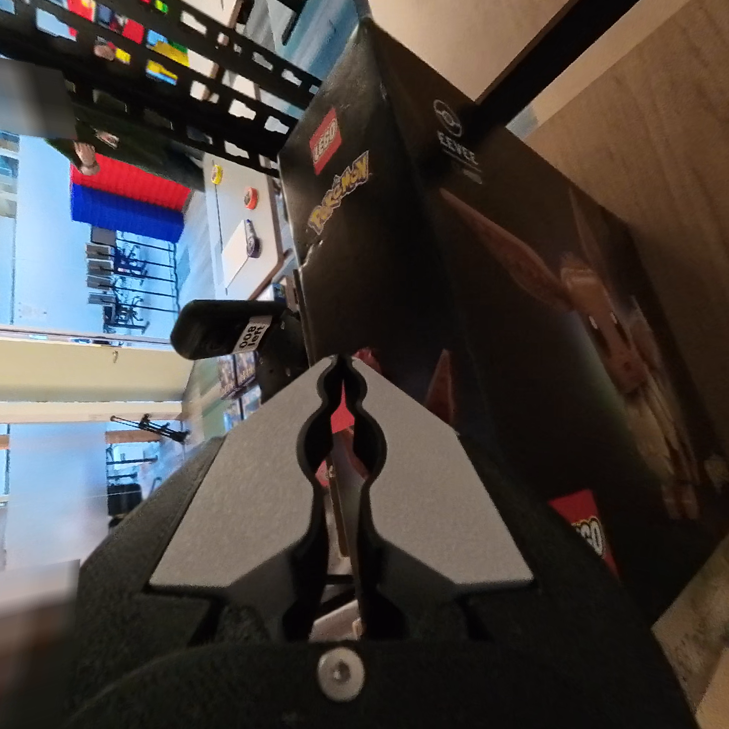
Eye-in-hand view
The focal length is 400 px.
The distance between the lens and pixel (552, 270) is 7.5 inches.
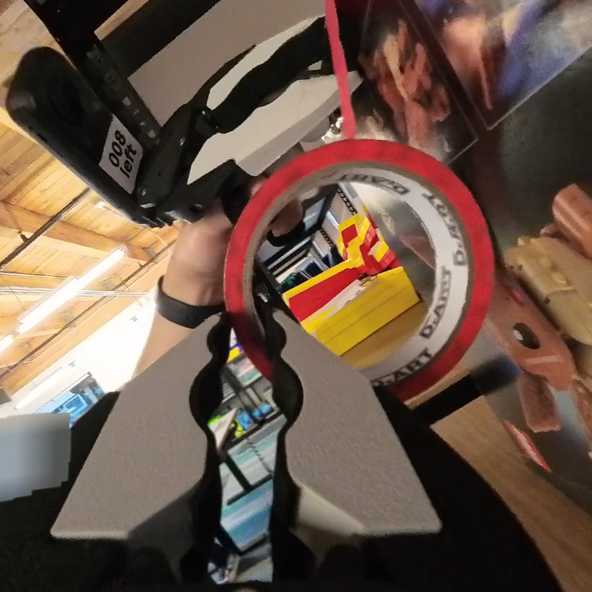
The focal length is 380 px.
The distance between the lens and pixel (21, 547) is 2.0 inches.
